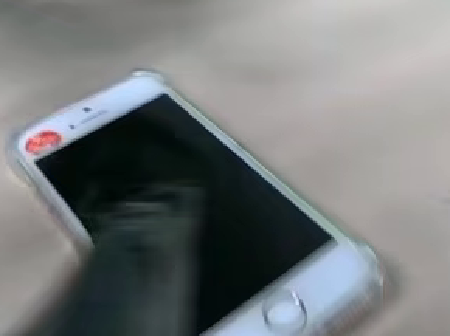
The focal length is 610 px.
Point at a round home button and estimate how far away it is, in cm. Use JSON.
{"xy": [283, 310], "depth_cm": 15.0}
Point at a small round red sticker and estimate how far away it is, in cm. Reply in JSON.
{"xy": [42, 140], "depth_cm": 20.2}
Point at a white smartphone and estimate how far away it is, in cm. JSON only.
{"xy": [286, 279], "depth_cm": 15.6}
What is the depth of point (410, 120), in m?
0.194
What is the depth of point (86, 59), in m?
0.235
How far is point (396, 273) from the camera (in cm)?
15.5
